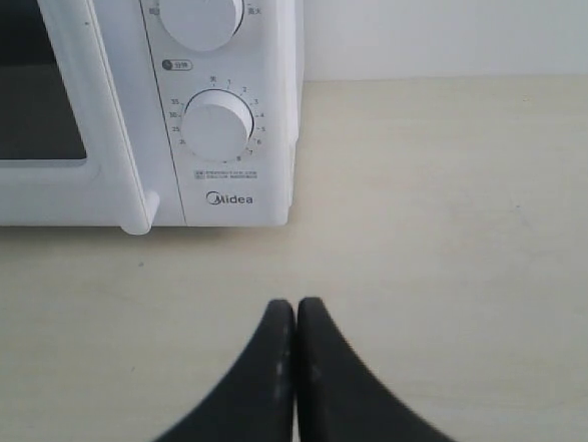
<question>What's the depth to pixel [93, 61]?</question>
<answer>Pixel [93, 61] is at a depth of 284 mm.</answer>
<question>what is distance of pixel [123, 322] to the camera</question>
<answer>Pixel [123, 322] appears at a camera distance of 348 mm.</answer>
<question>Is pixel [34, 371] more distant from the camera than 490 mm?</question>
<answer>no</answer>
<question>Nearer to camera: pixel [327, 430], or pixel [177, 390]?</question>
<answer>Of pixel [327, 430] and pixel [177, 390], the one in front from the camera's view is pixel [327, 430].</answer>
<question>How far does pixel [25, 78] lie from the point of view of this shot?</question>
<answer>The distance between the lens and pixel [25, 78] is 329 mm.</answer>
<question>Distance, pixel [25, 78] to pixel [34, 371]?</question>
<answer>Pixel [25, 78] and pixel [34, 371] sit about 190 mm from each other.</answer>
